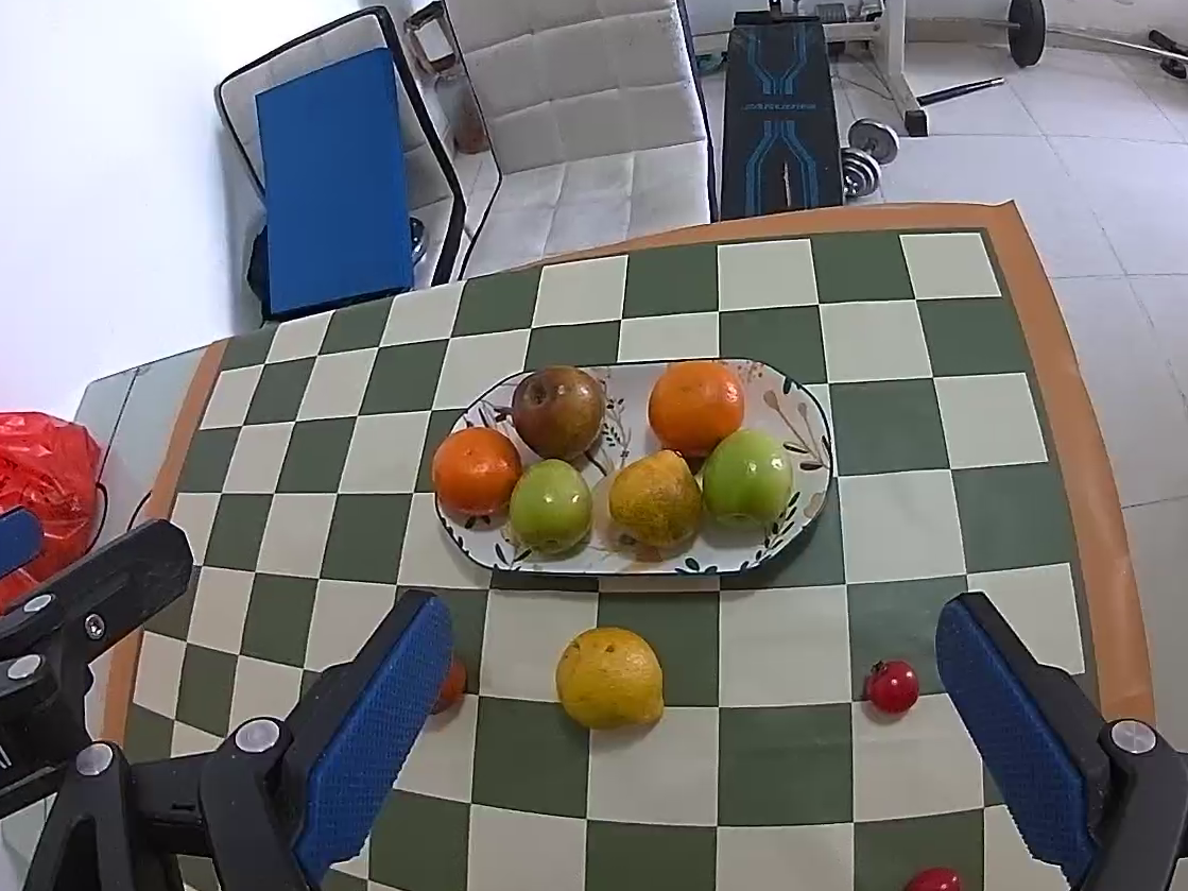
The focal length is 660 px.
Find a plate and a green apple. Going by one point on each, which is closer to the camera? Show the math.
Plate: at (781, 408), depth ~ 44.5 cm
Green apple: at (746, 475), depth ~ 38.2 cm
Comparison: 38.2 < 44.5
Answer: green apple
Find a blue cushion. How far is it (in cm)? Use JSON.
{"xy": [339, 240], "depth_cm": 97.6}
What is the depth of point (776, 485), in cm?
38.1
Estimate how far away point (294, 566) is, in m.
0.46
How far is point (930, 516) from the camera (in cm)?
40.7
